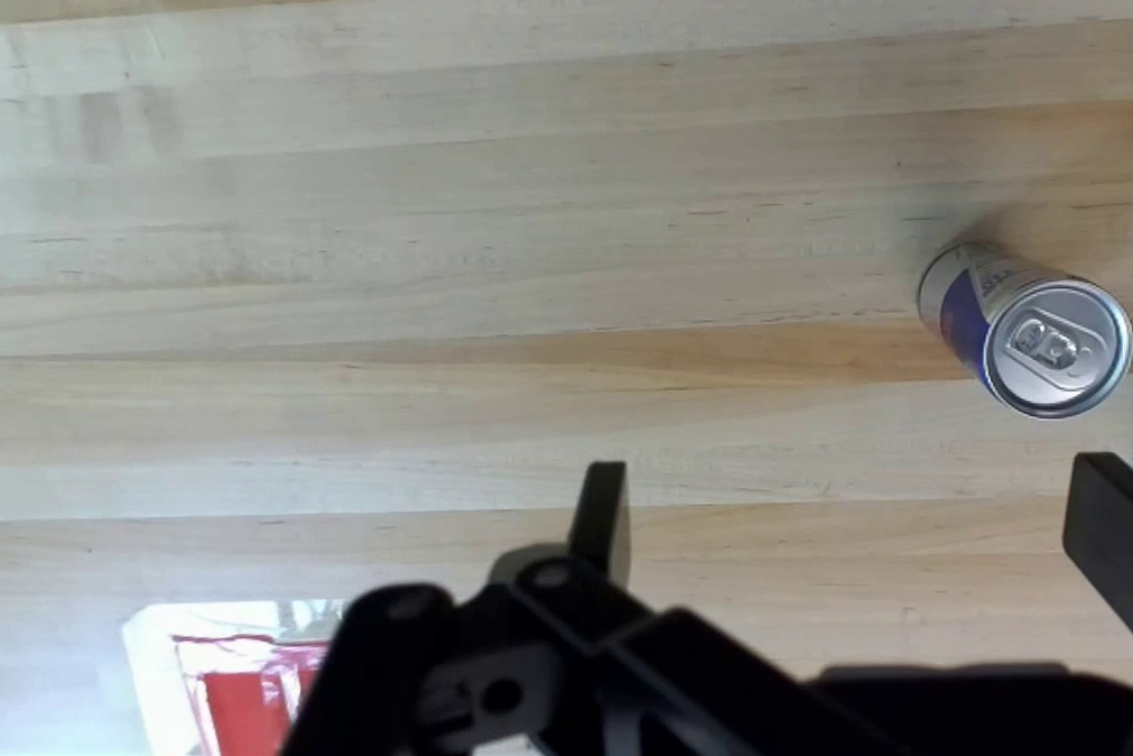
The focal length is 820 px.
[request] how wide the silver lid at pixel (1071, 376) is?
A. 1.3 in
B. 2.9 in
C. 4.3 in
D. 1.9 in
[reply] D.
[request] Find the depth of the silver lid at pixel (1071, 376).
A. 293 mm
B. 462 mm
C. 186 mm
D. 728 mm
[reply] A.
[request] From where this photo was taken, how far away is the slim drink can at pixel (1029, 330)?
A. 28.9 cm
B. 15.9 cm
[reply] A.
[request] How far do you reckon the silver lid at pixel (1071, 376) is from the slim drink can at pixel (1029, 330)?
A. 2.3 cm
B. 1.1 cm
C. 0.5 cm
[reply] A.
